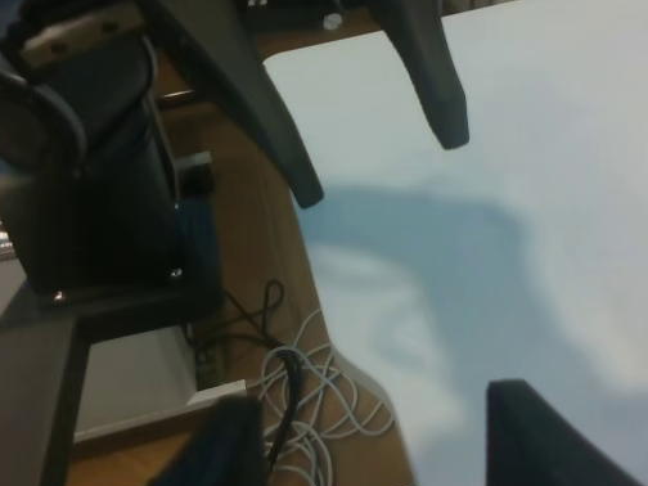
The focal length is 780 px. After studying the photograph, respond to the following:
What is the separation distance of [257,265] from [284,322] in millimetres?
202

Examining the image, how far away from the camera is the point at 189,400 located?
1.458 meters

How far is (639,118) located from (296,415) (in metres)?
1.008

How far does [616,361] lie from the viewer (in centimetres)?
45.0

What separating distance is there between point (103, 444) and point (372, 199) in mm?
1097

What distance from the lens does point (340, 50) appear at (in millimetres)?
777

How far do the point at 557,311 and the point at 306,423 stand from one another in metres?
1.043

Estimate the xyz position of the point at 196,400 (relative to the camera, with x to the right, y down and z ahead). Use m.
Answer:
(-0.244, 0.301, 1.516)

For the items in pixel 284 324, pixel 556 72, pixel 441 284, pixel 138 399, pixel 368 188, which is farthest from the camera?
pixel 284 324

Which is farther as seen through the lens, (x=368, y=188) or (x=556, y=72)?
(x=556, y=72)

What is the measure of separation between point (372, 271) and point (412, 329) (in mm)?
60

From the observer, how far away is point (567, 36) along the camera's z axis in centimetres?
74.3

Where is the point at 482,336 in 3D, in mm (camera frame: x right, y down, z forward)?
(96, 57, 475)

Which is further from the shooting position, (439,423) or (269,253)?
(269,253)

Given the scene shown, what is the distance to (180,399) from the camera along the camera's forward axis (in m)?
1.431

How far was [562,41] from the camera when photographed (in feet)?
2.419

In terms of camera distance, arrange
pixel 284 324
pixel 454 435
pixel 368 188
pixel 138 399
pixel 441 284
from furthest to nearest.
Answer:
pixel 284 324 → pixel 138 399 → pixel 368 188 → pixel 441 284 → pixel 454 435

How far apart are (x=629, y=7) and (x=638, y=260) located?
14.76 inches

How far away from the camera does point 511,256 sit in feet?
1.723

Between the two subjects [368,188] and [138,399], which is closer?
[368,188]

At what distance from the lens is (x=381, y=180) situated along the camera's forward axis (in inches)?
23.82

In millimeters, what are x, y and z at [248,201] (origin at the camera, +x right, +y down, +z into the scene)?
(-194, -108, 2026)

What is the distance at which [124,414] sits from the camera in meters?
1.428
